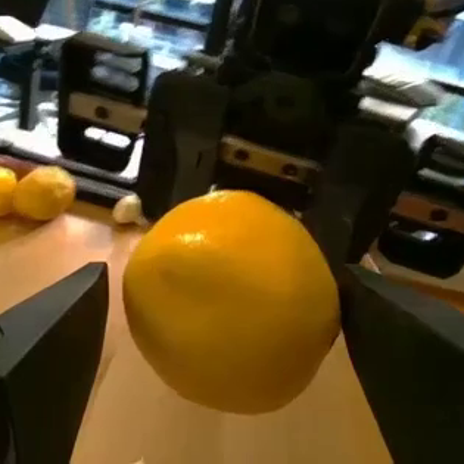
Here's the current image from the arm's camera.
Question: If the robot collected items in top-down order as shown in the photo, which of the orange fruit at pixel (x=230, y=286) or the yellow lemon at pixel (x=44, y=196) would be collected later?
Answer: the orange fruit

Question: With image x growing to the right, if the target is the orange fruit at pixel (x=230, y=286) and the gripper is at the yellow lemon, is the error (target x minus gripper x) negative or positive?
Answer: positive

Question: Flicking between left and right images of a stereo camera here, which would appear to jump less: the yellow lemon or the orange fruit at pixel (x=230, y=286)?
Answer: the yellow lemon

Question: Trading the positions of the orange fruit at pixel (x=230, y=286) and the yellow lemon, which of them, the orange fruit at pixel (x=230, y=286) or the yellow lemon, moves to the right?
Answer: the yellow lemon

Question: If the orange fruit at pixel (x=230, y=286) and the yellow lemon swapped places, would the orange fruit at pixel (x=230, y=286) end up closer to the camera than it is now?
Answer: no

